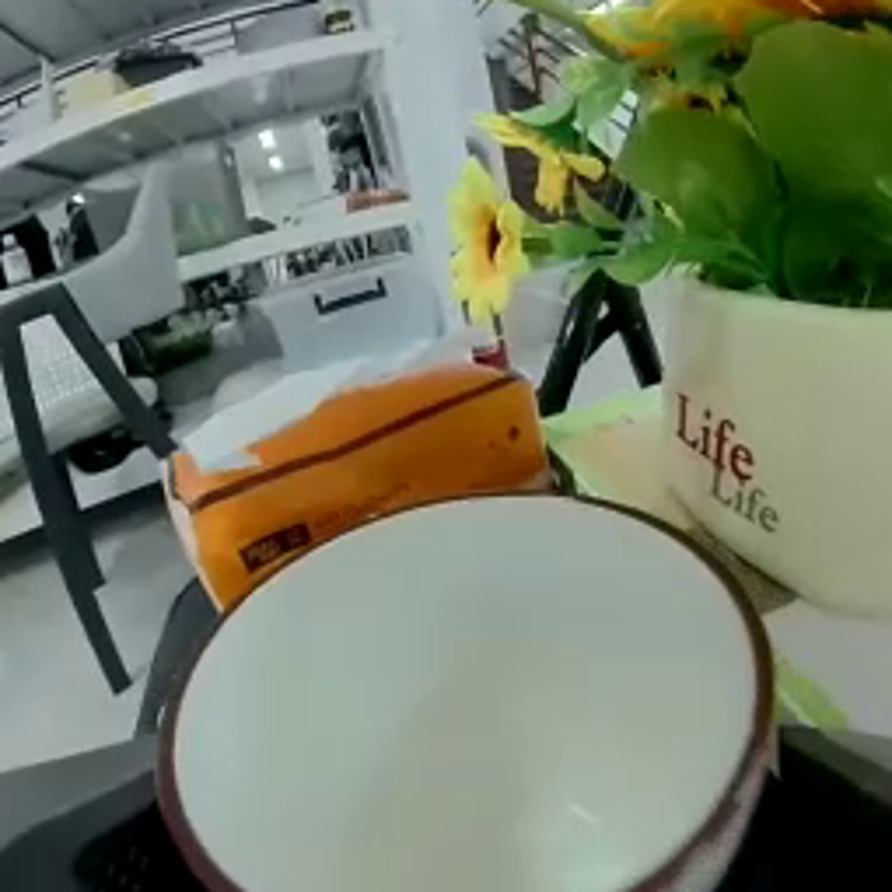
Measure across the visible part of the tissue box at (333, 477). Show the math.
Real size ~ 14.9 cm
Endpoints: (183, 536), (532, 400)
Apparent size = sqrt((532 - 183)**2 + (536 - 400)**2) = 375 px
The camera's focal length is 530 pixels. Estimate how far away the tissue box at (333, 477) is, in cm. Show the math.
Depth = focal length * real size / apparent size = 530 * 14.9 / 375 = 21.1 cm
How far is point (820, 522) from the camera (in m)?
0.120
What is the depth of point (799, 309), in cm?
11.0
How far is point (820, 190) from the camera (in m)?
0.099
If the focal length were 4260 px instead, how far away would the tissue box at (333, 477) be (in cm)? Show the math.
Depth = focal length * real size / apparent size = 4260 * 14.9 / 375 = 169.3 cm
